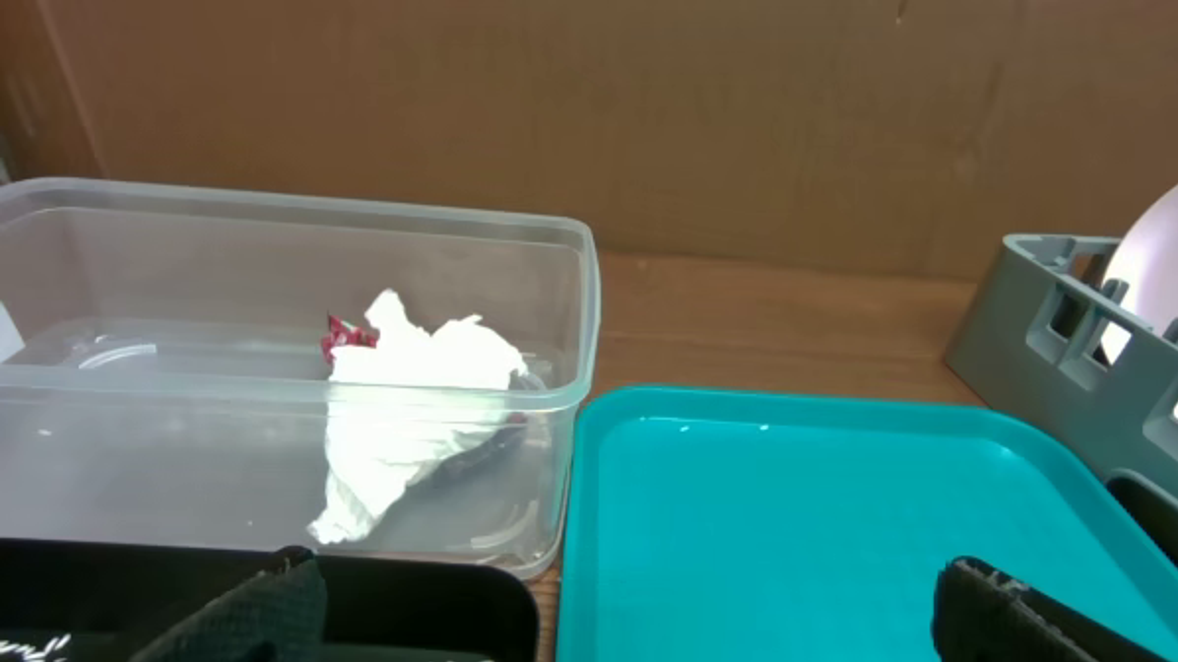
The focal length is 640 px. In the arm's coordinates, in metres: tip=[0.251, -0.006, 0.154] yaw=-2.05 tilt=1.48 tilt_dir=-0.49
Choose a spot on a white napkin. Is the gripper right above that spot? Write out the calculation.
White napkin: pixel (391, 442)
Spot straight below the gripper: below the picture
Gap right in the picture: about -0.096 m
Gap up in the picture: about 0.165 m
Picture right, in the arm's axes = (cos(yaw), sin(yaw)) = (cos(-2.05), sin(-2.05)) = (-0.461, -0.887)
Picture up, in the arm's axes = (-sin(yaw), cos(yaw)) = (0.887, -0.461)
Move = gap right * picture right + gap up * picture up = -0.096 * (-0.461, -0.887) + 0.165 * (0.887, -0.461) = (0.191, 0.009) m
Target = tip + move = (0.251, -0.006) + (0.191, 0.009) = (0.442, 0.003) m
Distance to move = sqrt(0.191^2 + 0.009^2) = 0.191 m
Lined up (within 0.02 m)? 0.191 >= 0.02, so no
